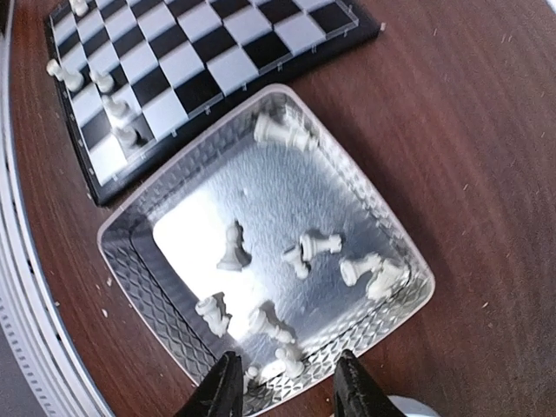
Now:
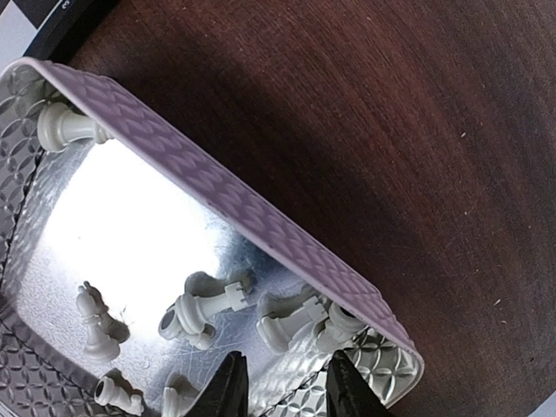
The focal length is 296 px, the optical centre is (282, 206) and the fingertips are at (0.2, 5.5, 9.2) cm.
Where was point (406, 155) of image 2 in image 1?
[432, 191]
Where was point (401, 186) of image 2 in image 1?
[428, 207]
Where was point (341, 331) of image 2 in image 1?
[388, 277]
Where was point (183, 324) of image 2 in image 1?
[305, 249]
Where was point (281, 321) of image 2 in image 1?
[356, 264]
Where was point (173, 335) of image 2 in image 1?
[290, 259]
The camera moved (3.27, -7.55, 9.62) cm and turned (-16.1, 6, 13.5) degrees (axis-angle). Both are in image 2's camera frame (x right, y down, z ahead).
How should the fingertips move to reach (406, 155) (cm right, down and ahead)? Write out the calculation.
Match in image 1: (432, 191)
Lens distortion: significant, but it mostly cancels in the depth
With the camera's turn undone = (432, 191) rotated by (16.1, -6, -13.5) degrees = (386, 75)
Parallax in y = 75 − 155 = -80 px
Pixels from centre = 75 − 206 = -131 px
Depth = (focal length × move down − pixels from centre × move ahead) / parallax = (296 × (-7.55) − (-131) × 9.62) / (-80) = (-2234.8 − (-1260.22)) / (-80) = -974.58 / (-80) = 12.2 cm
Right of the camera ≈ 5.4 cm
Down from the camera ≈ -2.2 cm
From the fingertips = (right, down, depth) − fingertips = (5.4, -2.2, 12.2) − (0.2, 5.5, 9.2) = (5.2, -7.7, 3.0) cm
Between the fingers? no
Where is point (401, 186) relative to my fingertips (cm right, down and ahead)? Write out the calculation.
Match in image 1: (428, 207)
Lens distortion: significant, but it mostly cancels in the depth
With the camera's turn undone = (428, 207) rotated by (16.1, -6, -13.5) degrees = (384, 93)
Parallax in y = 93 − 186 = -93 px
Pixels from centre = 93 − 206 = -113 px
Depth = (focal length × move down − pixels from centre × move ahead) / parallax = (296 × (-7.55) − (-113) × 9.62) / (-93) = (-2234.8 − (-1087.06)) / (-93) = -1147.74 / (-93) = 12.3 cm
Right of the camera ≈ 5.3 cm
Down from the camera ≈ -0.9 cm
From the fingertips = (right, down, depth) − fingertips = (5.3, -0.9, 12.3) − (0.2, 5.5, 9.2) = (5.1, -6.4, 3.1) cm
Between the fingers? no
